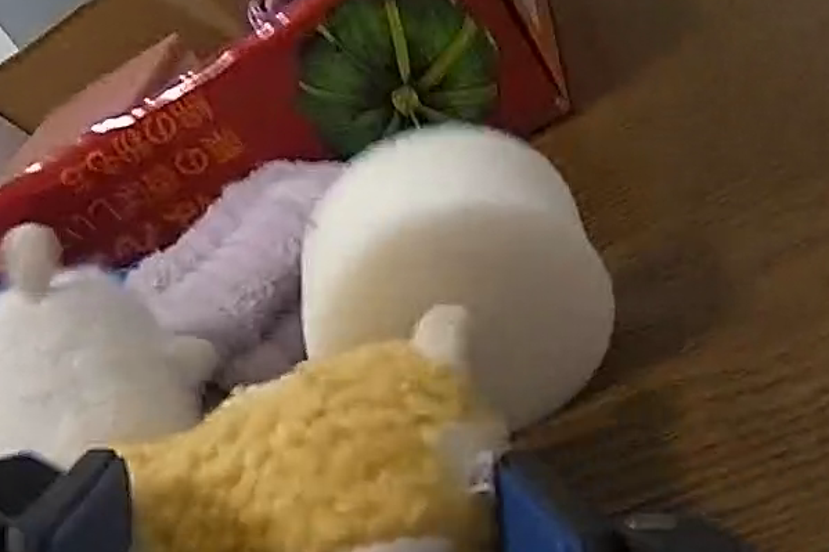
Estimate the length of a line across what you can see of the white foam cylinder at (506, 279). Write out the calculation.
Real size ≈ 6.2 cm
Endpoints: (313, 212), (613, 317)
Size in pixels = √((613 - 313)² + (317 - 212)²) = 318 px
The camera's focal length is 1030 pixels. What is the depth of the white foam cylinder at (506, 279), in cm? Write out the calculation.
Distance from the camera = focal length × real size / size in pixels = 1030 × 6.2 / 318 = 20.1 cm
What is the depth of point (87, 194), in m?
0.324
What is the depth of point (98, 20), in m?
0.536
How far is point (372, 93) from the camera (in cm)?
29.4
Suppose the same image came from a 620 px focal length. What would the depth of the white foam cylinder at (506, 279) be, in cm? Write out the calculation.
Distance from the camera = focal length × real size / size in pixels = 620 × 6.2 / 318 = 12.1 cm
